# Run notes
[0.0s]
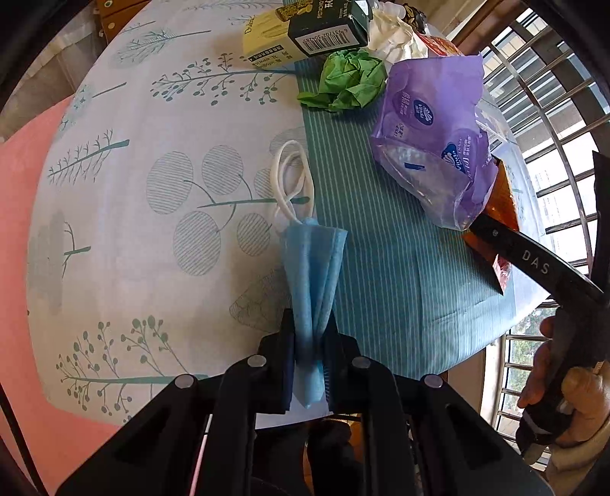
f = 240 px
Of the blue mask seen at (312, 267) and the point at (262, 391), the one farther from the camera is the blue mask seen at (312, 267).
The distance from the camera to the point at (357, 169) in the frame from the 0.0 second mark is 13.5 cm.
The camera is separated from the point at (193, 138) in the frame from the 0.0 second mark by 11.4 cm.
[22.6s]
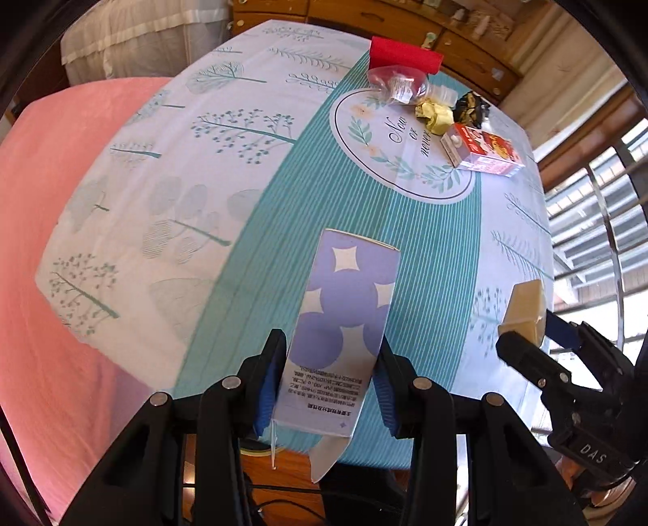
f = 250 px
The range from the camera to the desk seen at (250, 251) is 19.4 cm.
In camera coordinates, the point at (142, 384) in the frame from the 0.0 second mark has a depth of 9.1 cm.
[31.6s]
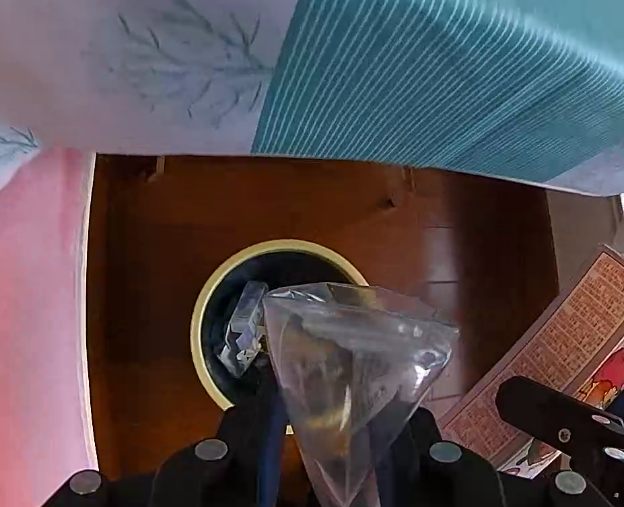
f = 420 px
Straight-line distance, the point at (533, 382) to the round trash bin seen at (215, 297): 44.3 cm.
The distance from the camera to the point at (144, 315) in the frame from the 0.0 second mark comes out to 9.7 cm.
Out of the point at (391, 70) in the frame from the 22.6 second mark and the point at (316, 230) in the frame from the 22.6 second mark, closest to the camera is the point at (316, 230) in the frame from the 22.6 second mark.
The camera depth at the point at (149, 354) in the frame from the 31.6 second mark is 66.6 cm.
